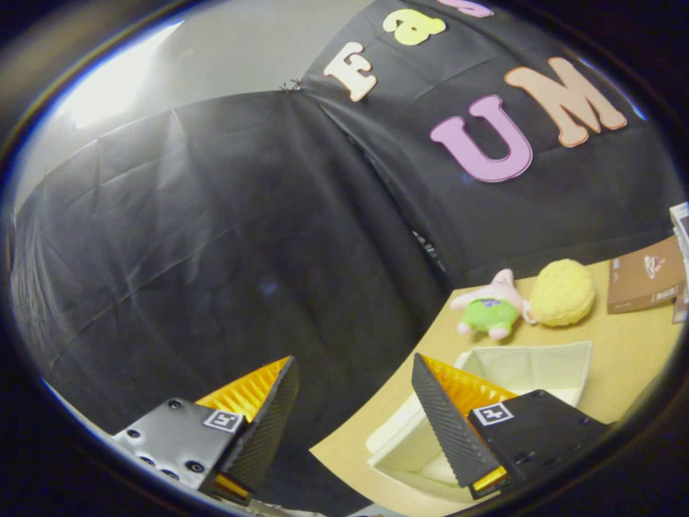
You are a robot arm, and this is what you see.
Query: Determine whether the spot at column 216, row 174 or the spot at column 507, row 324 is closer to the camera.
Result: spot at column 507, row 324
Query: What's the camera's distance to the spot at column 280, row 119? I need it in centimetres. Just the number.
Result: 79
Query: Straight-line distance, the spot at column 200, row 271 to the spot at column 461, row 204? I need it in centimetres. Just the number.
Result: 87
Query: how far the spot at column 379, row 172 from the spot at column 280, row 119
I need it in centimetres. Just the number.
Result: 50
